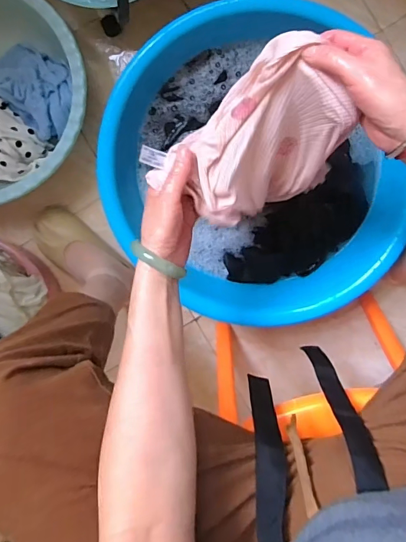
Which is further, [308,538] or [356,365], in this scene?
[356,365]

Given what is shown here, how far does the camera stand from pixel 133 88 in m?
0.563

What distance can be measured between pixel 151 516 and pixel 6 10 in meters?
0.750

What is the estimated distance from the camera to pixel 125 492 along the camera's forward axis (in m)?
0.373

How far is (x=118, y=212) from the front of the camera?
62.8 cm

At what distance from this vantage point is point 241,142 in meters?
0.387

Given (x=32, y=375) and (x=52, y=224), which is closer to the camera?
(x=32, y=375)

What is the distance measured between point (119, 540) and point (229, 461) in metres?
0.151

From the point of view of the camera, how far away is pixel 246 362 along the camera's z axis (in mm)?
832

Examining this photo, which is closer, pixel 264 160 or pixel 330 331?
pixel 264 160

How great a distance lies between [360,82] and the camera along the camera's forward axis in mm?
279

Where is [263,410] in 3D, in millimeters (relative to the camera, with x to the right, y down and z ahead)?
(78, 151, 542)

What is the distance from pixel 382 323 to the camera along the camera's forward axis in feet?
2.374

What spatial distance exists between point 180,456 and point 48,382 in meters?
0.130

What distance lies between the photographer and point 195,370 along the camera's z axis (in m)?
0.839

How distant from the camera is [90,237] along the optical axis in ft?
2.514

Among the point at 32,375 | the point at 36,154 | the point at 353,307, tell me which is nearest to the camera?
the point at 32,375

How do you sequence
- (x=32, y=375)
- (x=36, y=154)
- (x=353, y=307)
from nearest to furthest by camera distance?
(x=32, y=375) < (x=36, y=154) < (x=353, y=307)

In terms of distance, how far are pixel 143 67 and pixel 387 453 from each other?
56.9 centimetres

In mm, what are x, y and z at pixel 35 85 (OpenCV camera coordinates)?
(-285, -329, 644)

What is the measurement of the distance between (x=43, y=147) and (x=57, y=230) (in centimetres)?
15.3

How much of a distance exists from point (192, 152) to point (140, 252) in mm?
116

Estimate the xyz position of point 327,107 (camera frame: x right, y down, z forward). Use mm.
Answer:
(114, -152, 328)
